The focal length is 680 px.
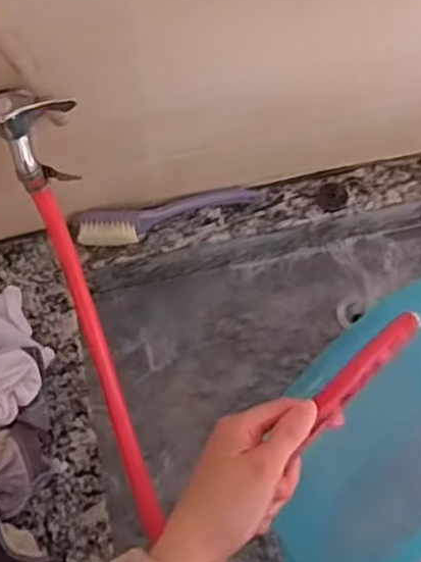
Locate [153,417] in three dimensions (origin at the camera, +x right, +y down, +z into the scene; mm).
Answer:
(-74, 169, 875)

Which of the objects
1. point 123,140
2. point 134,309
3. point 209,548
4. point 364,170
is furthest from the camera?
point 134,309

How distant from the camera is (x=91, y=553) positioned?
0.665 metres

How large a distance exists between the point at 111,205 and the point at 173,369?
252mm

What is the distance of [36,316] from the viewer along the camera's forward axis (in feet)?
2.479

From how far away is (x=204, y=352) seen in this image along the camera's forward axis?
912mm

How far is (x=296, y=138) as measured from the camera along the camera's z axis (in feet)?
2.600

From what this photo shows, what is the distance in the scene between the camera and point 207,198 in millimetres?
801

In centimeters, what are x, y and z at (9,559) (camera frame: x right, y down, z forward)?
(-17.9, 24.4, 61.7)

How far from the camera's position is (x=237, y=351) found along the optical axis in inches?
35.96

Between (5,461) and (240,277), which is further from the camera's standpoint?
(240,277)

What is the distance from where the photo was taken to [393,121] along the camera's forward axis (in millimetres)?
785

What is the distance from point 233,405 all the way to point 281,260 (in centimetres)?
20.9

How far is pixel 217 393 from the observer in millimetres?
893

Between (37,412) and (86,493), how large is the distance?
3.64 inches

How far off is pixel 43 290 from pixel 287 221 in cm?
29.5

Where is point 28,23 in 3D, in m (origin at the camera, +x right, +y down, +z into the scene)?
(-0.129, -0.182, 0.458)

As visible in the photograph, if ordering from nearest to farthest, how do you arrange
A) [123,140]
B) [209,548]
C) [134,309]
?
[209,548], [123,140], [134,309]

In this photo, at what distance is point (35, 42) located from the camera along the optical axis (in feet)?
1.565

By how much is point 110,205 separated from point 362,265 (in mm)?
379

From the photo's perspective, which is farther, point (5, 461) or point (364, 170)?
point (364, 170)

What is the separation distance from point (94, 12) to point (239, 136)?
291 mm

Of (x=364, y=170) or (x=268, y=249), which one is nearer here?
(x=364, y=170)
